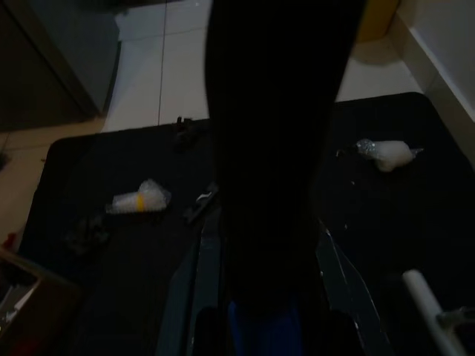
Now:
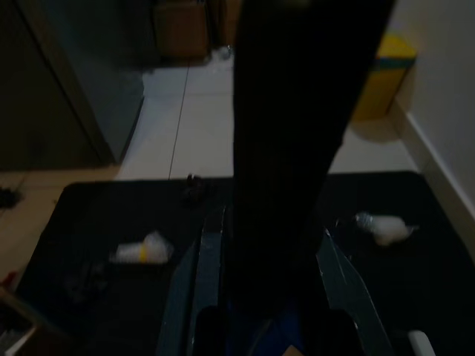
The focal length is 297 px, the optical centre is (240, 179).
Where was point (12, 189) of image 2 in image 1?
out of view
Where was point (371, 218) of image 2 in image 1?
[373, 144]
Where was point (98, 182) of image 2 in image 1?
[84, 136]
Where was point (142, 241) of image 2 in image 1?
[137, 190]
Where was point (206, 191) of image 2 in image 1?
[199, 134]
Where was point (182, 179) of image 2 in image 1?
[171, 124]
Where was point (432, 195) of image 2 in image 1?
[437, 115]
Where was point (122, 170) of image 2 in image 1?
[108, 121]
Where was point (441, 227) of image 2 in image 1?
[446, 147]
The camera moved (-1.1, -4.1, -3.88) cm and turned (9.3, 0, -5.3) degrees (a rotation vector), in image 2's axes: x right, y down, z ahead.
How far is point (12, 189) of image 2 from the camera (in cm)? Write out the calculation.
In image 1: out of view, so can't triangulate
Estimated depth: about 100.6 cm
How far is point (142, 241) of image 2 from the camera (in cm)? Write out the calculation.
In image 1: (137, 190)
Lens distortion: small
Corrected for the turn = (137, 190) rotated by (-9.3, 0, 5.3) degrees = (132, 229)
Parallax in y = 229 - 241 = -12 px
Pixels from centre = 229 - 179 = 50 px
Depth = (focal length * move down - pixels from centre * move ahead) / parallax = (297 * (-4.1) - 50 * (-3.88)) / (-12) = (-1217.7 - (-194)) / (-12) = -1023.7 / (-12) = 85.3 cm
